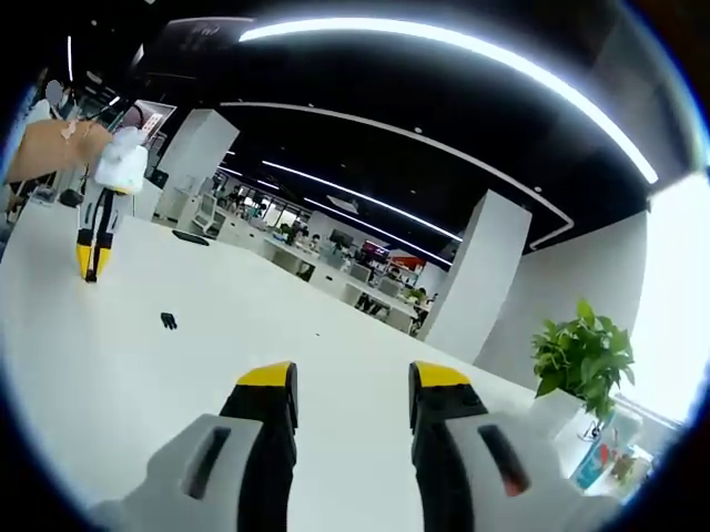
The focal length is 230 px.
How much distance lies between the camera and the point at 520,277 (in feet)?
8.55

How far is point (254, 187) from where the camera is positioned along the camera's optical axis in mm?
3985

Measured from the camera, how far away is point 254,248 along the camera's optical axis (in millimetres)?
2526

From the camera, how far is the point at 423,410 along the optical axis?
6.7 centimetres

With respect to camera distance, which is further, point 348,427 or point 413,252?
point 413,252

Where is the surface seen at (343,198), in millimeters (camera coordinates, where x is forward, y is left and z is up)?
(3945, 179, 1115)

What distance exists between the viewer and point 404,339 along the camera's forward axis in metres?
0.87

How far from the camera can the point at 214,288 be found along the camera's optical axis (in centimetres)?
43.5

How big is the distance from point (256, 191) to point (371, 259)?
2.46 metres

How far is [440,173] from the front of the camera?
2541 millimetres

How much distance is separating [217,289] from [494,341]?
2.98 meters

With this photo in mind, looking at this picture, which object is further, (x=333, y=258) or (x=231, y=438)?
(x=333, y=258)

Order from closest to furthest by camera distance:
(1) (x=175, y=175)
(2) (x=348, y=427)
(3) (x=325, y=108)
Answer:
(2) (x=348, y=427), (3) (x=325, y=108), (1) (x=175, y=175)

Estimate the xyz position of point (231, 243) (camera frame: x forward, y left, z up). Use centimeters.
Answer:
(257.3, 148.5, 24.6)

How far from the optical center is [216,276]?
0.51 meters

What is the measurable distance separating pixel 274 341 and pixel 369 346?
1.022ft

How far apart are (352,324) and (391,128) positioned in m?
2.20
